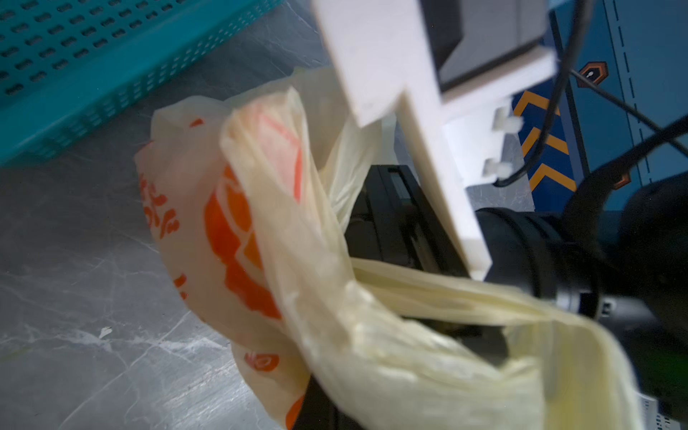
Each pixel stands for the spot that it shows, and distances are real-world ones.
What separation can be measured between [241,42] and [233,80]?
4.0cm

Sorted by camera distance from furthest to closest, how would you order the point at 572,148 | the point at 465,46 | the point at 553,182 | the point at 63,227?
the point at 553,182
the point at 572,148
the point at 63,227
the point at 465,46

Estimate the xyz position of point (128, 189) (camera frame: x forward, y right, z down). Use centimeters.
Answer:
(18.7, -16.2, -1.6)

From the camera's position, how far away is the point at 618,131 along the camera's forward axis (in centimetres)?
46.7

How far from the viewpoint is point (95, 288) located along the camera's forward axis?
174 millimetres

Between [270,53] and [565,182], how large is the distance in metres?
0.667

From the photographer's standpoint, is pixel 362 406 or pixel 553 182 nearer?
pixel 362 406

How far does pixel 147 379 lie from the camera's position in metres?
0.184

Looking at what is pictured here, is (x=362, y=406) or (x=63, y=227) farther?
(x=63, y=227)

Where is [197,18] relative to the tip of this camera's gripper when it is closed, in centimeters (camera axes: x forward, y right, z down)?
(3.0, -7.3, -14.4)

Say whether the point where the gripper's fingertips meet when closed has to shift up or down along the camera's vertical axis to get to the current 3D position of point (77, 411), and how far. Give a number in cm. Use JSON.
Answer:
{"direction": "down", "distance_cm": 7.9}

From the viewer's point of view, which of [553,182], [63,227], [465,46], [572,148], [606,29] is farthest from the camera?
[553,182]

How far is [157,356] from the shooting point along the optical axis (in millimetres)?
188

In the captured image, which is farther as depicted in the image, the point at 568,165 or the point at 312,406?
the point at 568,165

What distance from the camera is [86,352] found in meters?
0.169

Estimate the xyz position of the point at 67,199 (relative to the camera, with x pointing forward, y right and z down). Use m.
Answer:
(0.170, -0.190, -0.008)

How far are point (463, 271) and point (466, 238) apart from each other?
13 millimetres

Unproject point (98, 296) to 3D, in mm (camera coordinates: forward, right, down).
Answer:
(174, -172, 58)

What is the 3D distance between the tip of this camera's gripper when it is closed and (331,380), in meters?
0.039

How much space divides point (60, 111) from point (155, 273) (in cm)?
13.0

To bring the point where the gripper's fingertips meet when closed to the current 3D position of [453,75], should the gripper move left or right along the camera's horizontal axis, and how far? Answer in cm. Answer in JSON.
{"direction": "right", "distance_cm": 2.7}

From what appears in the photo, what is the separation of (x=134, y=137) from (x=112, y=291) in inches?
4.42

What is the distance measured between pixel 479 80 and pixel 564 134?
678mm

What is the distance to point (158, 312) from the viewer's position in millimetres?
191

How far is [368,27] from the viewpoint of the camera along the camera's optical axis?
5.0 cm

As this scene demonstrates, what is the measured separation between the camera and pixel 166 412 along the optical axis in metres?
0.188

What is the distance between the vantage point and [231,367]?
213mm
